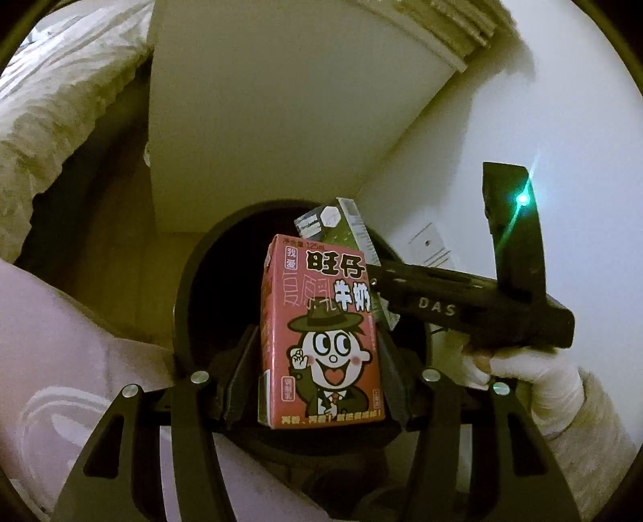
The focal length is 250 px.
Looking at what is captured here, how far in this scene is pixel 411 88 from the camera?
38.5cm

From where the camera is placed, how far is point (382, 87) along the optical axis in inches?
15.05

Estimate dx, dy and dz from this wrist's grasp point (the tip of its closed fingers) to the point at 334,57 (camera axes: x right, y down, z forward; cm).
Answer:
(3.0, -39.8, 17.9)

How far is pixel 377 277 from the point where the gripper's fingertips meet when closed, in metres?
0.05

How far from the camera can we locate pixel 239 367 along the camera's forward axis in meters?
0.08

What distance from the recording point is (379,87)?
38.1cm

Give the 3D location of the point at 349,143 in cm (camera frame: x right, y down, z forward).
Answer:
(7.5, -29.3, 52.6)

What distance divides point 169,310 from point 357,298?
63.3cm

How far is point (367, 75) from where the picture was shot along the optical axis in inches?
13.86

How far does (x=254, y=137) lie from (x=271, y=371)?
0.50m

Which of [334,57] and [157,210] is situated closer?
[334,57]

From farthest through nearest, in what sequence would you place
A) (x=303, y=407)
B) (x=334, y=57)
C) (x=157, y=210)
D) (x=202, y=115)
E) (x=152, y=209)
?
(x=152, y=209) > (x=157, y=210) > (x=202, y=115) > (x=334, y=57) > (x=303, y=407)

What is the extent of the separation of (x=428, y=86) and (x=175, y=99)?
0.50m

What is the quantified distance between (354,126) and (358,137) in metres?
0.04

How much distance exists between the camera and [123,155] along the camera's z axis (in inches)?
26.45

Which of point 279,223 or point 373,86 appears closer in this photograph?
point 279,223

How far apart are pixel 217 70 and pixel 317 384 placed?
458mm

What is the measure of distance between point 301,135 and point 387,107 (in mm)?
199

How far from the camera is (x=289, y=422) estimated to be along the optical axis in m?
0.08

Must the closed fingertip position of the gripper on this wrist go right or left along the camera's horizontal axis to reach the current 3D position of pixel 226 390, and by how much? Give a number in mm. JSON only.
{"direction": "left", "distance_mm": 30}

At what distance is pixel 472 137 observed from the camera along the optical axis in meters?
0.38

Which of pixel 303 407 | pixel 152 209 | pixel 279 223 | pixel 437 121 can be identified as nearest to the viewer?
pixel 303 407

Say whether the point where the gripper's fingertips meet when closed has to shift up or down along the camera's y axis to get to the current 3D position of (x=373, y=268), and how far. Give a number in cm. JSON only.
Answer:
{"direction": "up", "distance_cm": 3.4}

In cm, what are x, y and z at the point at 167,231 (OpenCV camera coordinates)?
(-46.6, -11.5, 66.5)

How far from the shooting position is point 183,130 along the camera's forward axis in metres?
0.39

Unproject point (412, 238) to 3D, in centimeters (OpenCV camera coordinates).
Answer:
(23.6, -7.3, 57.6)

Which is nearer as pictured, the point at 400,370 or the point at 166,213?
the point at 400,370
